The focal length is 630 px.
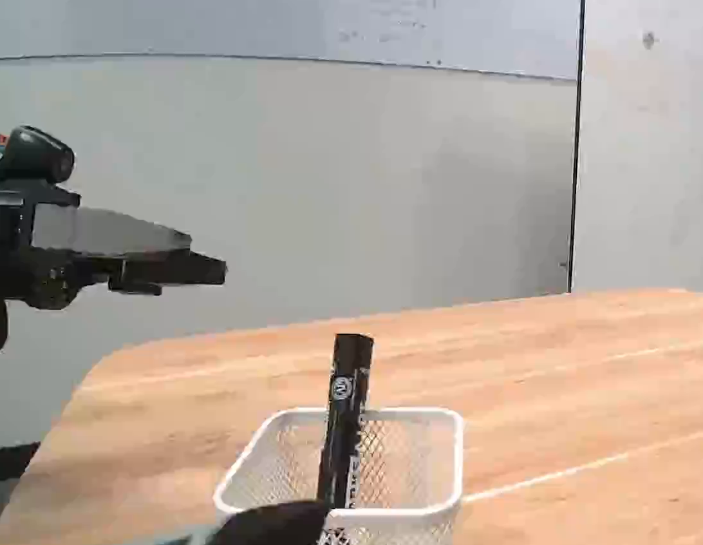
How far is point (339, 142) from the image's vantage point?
6.990ft

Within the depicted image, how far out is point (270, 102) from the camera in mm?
2051

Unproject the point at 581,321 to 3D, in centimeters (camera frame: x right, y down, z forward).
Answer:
(31.9, 6.3, 85.4)

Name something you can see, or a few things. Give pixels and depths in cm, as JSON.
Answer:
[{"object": "black marker", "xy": [347, 416], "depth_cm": 30.2}]

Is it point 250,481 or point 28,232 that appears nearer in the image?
point 250,481

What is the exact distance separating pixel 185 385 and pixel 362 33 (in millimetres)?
1671

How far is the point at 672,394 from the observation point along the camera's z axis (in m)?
0.573

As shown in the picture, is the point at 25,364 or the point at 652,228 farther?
the point at 652,228

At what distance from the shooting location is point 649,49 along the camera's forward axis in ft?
6.739

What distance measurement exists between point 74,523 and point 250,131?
173.1cm

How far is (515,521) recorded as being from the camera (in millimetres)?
390

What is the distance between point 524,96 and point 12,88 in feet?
5.329

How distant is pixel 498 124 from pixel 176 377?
6.030ft

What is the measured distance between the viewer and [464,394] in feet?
2.001

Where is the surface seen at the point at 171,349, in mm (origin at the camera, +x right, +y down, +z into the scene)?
(-222, 91, 808)

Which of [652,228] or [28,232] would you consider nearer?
[28,232]

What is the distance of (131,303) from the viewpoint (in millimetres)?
2044

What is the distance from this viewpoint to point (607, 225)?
2170 mm
